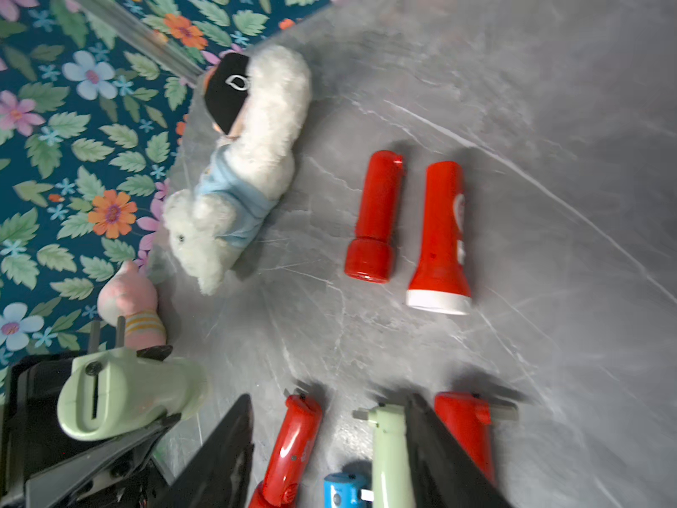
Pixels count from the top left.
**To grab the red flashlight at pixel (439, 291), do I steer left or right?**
To reach the red flashlight at pixel (439, 291), the hand has to go right.

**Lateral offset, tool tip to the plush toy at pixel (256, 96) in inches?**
Measured left/right from the fingertips, the plush toy at pixel (256, 96) sits 2.8 inches left.

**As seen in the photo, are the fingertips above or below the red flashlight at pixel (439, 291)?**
The fingertips appear below the red flashlight at pixel (439, 291) in the photo.

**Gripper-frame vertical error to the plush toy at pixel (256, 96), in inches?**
The up/down offset of the plush toy at pixel (256, 96) from the tool axis, in gripper coordinates, is 3.4 inches up.

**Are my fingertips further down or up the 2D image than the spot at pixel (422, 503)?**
In the 2D image, the fingertips appear further up.

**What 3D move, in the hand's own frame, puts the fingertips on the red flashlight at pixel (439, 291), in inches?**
The TCP reaches the red flashlight at pixel (439, 291) after a tool-frame translation of 3.3 inches right, 1.2 inches down and 4.4 inches forward.

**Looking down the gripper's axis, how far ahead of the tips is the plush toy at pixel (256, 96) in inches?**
In the gripper's forward direction, the gap from the tips to the plush toy at pixel (256, 96) measures 10.3 inches.

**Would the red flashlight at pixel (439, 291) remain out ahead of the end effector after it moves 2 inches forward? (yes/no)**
Yes.

